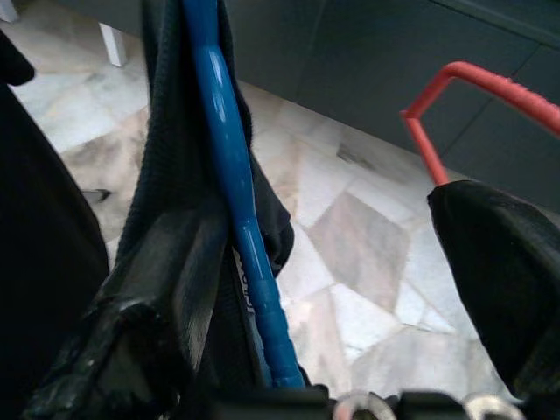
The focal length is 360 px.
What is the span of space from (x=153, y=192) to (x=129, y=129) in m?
1.120

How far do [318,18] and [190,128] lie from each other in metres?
0.735

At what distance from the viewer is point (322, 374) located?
79.8 centimetres

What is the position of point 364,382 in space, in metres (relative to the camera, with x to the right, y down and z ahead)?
(0.196, 0.410, 0.803)

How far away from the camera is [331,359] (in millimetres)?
819

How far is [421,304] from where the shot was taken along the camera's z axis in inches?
36.81

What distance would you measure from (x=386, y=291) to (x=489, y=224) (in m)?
0.925

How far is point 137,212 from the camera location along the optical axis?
3.40 inches

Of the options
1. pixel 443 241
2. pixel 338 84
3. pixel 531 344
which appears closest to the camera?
pixel 531 344

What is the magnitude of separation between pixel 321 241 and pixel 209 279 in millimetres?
923

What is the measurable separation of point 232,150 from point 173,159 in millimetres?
16

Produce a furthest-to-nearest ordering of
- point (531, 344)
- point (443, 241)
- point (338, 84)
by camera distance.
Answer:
point (338, 84) → point (443, 241) → point (531, 344)

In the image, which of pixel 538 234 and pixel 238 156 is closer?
pixel 538 234

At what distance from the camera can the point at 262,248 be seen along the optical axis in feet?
0.363

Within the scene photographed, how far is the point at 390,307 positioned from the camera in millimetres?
916

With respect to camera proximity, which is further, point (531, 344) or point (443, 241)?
point (443, 241)

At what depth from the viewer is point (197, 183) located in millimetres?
102

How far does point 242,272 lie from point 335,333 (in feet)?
2.657

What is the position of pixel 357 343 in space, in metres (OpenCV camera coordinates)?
(0.190, 0.337, 0.849)

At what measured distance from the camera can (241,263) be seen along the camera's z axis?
0.368 ft

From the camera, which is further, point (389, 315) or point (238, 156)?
point (389, 315)

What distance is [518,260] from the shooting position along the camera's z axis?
6.5 centimetres

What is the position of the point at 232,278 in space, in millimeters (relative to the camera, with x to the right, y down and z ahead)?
(-15, 24, 115)
